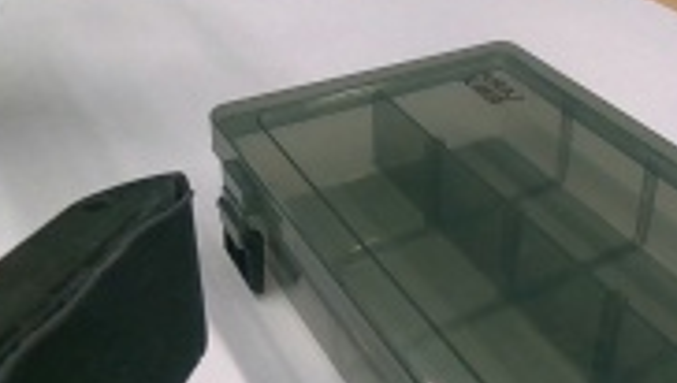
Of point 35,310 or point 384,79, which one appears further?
point 384,79

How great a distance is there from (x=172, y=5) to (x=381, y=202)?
0.238m

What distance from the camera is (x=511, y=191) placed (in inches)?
12.92

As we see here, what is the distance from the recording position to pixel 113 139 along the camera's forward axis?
0.377 metres

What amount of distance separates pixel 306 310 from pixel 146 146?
0.141 metres

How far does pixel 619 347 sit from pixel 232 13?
34.1 cm

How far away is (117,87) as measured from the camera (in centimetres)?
41.6

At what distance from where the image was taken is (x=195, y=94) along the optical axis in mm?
410

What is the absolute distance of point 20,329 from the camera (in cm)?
6.7

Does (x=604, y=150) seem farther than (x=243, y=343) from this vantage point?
Yes

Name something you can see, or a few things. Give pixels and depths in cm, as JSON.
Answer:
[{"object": "box", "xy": [544, 280], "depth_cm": 24.7}]

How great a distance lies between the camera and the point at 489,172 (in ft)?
1.111

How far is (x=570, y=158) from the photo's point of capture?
320 millimetres

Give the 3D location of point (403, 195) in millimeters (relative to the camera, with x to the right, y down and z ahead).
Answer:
(27, 1, 327)

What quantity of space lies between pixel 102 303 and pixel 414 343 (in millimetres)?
131

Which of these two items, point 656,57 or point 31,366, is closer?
point 31,366

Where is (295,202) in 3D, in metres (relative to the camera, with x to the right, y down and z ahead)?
(-0.012, 0.003, 0.252)

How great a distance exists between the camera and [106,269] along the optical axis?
0.077 metres
